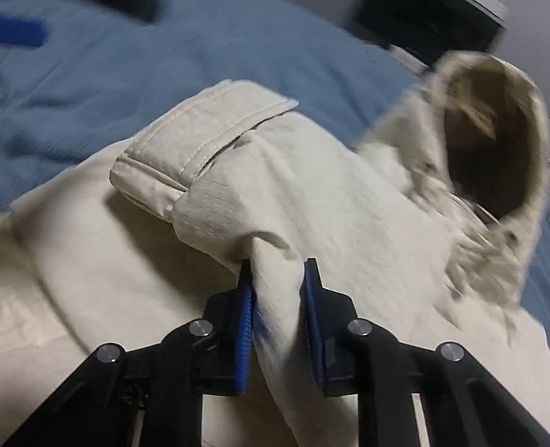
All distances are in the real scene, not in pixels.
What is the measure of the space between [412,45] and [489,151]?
1.236 m

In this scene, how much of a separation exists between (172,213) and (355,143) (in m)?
0.309

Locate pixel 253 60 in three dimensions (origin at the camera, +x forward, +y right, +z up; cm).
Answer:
(41.5, -3.4, 24.8)

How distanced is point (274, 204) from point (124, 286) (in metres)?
0.085

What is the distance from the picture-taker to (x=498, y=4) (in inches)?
36.65

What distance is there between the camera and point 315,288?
99mm

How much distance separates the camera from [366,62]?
625mm

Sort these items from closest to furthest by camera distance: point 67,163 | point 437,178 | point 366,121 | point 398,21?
point 67,163 < point 437,178 < point 366,121 < point 398,21

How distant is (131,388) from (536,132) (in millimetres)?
423

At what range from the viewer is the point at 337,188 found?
14.3 cm

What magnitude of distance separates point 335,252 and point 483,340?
230 mm

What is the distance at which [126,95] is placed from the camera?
0.931 feet

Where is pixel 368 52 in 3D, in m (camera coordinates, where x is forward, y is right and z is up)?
(0.702, 0.255, 0.458)

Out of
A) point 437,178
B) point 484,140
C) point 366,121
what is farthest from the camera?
point 366,121

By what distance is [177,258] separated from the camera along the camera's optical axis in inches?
5.96

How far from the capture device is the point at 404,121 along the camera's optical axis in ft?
1.008

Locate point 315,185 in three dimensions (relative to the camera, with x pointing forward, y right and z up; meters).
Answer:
(0.138, 0.019, 0.017)

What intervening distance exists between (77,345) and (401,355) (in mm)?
137

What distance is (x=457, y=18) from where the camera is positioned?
101.9 cm

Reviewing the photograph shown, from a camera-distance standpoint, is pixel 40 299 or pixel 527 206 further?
pixel 527 206

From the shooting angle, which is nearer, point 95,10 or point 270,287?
point 270,287

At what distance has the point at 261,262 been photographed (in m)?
0.107

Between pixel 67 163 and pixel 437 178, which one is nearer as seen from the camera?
pixel 67 163
